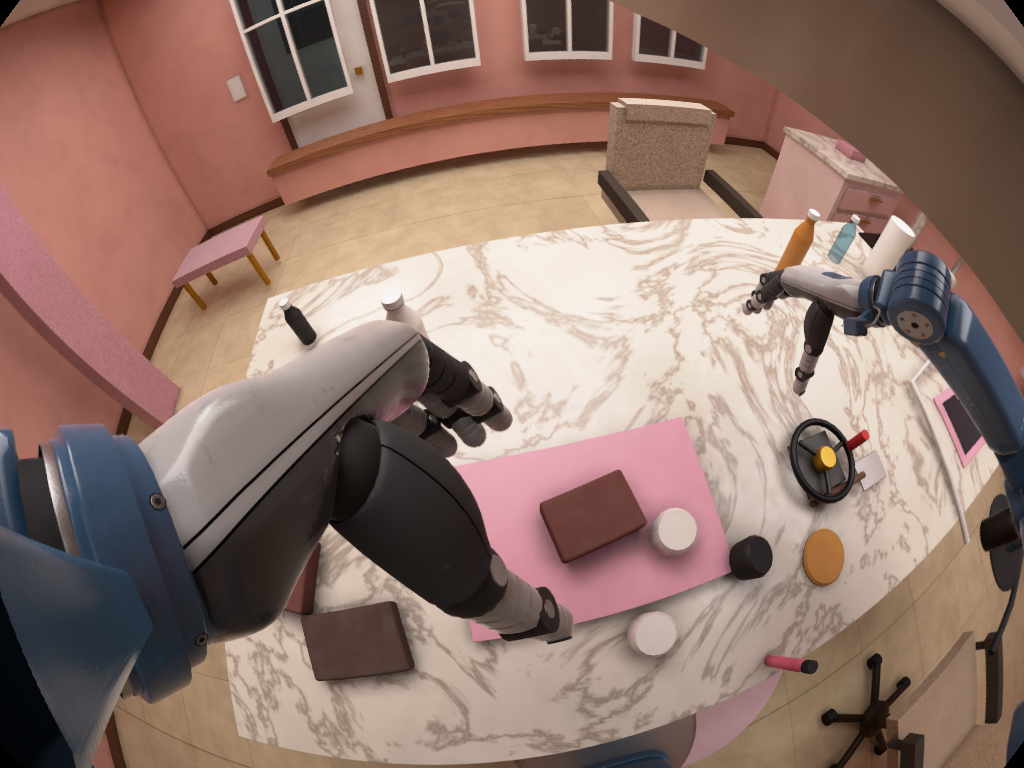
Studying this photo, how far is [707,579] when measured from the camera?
1.620 ft

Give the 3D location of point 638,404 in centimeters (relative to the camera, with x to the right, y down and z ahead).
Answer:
(24.3, 3.9, 69.4)

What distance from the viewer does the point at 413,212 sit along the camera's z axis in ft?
8.18

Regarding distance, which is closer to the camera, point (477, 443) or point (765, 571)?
point (477, 443)

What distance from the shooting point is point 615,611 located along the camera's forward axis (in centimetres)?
48.7

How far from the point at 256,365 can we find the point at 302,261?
6.307 ft

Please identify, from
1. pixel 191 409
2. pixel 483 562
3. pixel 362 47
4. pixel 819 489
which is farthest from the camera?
pixel 362 47

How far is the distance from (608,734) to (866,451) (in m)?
0.79

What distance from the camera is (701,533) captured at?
1.758 feet

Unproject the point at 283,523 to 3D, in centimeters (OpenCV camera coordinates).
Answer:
(-5.0, 3.0, 6.8)

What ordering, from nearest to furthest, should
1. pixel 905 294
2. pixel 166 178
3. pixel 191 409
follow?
pixel 191 409 < pixel 905 294 < pixel 166 178

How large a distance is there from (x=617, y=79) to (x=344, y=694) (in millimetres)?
4071

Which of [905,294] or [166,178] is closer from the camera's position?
[905,294]

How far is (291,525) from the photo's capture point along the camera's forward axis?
7.0 cm

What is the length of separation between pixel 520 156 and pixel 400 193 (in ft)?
3.59

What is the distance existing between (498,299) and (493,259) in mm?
151

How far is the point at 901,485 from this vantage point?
516 millimetres

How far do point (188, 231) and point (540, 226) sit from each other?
11.213 feet

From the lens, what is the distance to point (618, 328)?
2.606 ft

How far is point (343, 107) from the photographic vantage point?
92.00 inches

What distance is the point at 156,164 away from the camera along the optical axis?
190.4cm

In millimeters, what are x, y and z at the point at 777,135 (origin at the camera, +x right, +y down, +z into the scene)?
(2973, -2782, 2811)

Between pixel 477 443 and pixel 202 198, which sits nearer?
pixel 477 443
